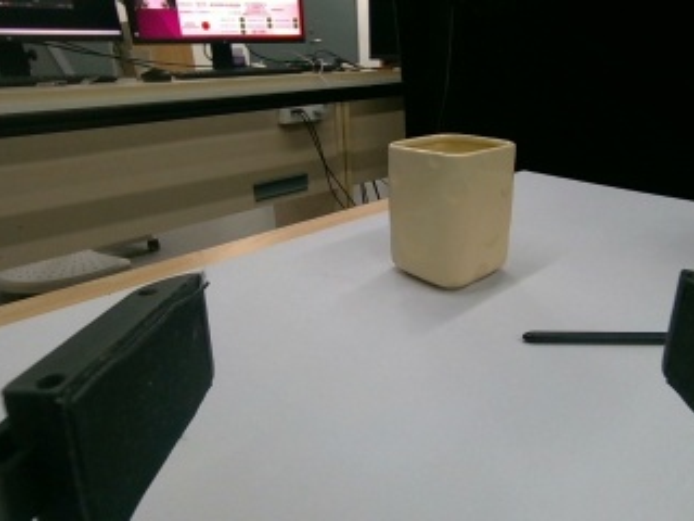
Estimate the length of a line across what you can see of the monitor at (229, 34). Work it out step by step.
Actual size ≈ 61.7 cm
Endpoints: (131, 34), (304, 34)
Size in the image = 304 − 131 = 173 px
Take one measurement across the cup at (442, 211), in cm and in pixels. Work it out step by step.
Actual size ≈ 9.8 cm
Endpoints: (389, 211), (510, 211)
Size in the image = 510 − 389 = 121 px
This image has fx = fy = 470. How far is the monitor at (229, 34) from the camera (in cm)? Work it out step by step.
Distance = focal length × actual size / size in the image = 470 × 61.7 / 173 = 167.6 cm
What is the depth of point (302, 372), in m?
0.29
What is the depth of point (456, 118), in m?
1.58
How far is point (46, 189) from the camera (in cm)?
122.0
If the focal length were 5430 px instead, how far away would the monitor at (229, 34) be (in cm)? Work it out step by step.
Distance = focal length × actual size / size in the image = 5430 × 61.7 / 173 = 1936.6 cm
